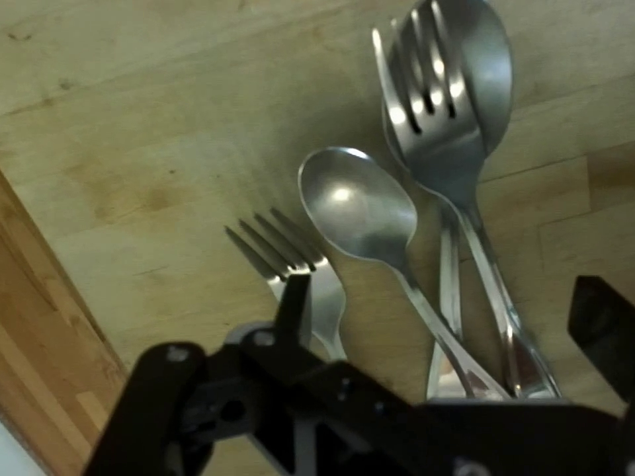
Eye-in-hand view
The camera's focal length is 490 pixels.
Find a large spoon. Give the pixel, then the depth in centimetres.
Answer:
<493, 66>, 14.4 cm
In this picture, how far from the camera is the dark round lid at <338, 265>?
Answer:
dark round lid not visible
